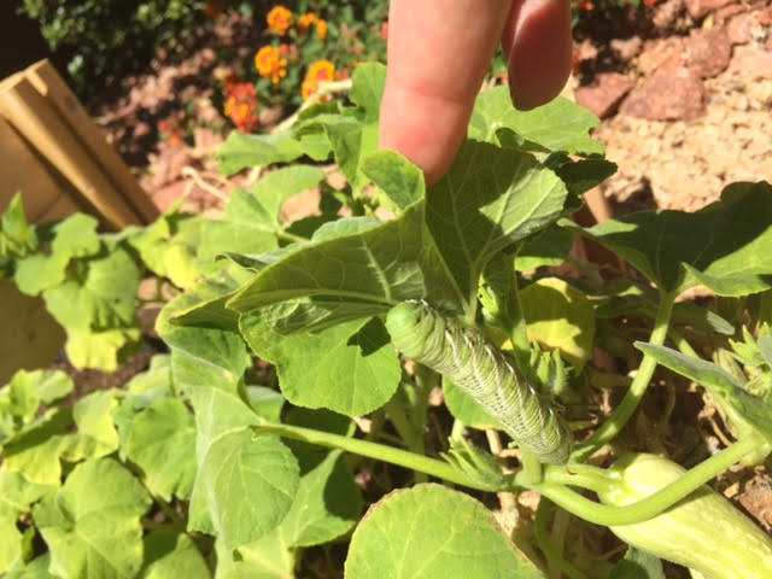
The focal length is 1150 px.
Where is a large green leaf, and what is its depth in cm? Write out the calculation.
Location: (354, 276)
Edges: (228, 303), (440, 259)
Apparent size = √((440 − 228)² + (303 − 259)²) = 217 px
Physical size ≈ 5.2 cm
Distance from the camera = focal length × physical size ÷ apparent size = 1150 × 5.2 ÷ 217 = 27.6 cm
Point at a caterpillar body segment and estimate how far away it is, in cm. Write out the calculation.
Location: (483, 376)
Edges: (396, 306), (569, 451)
Apparent size = √((569 − 396)² + (451 − 306)²) = 226 px
Physical size ≈ 5.5 cm
Distance from the camera = focal length × physical size ÷ apparent size = 1150 × 5.5 ÷ 226 = 28.0 cm
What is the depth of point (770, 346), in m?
0.29
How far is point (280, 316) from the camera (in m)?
0.28
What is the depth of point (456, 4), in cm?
28.4
